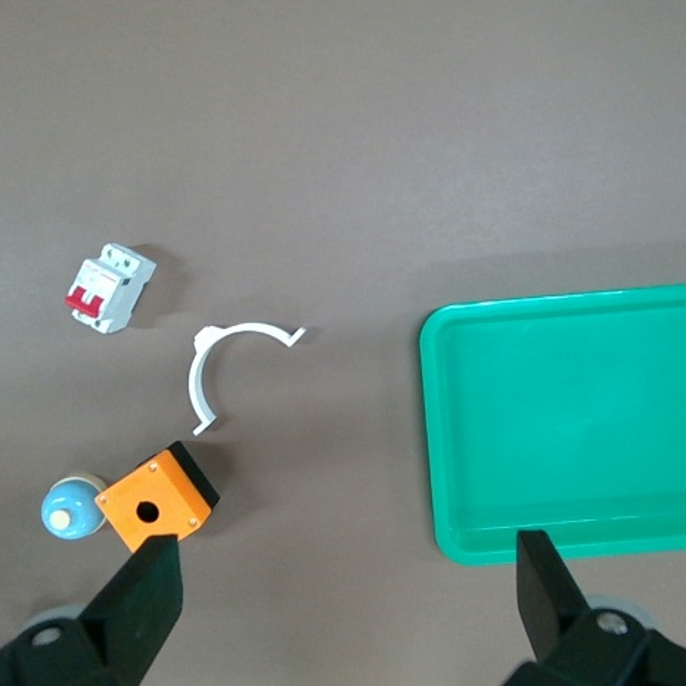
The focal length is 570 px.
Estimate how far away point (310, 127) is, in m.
0.551
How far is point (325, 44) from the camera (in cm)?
54.2
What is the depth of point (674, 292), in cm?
54.5
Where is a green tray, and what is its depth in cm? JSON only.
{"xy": [593, 418], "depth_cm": 58.0}
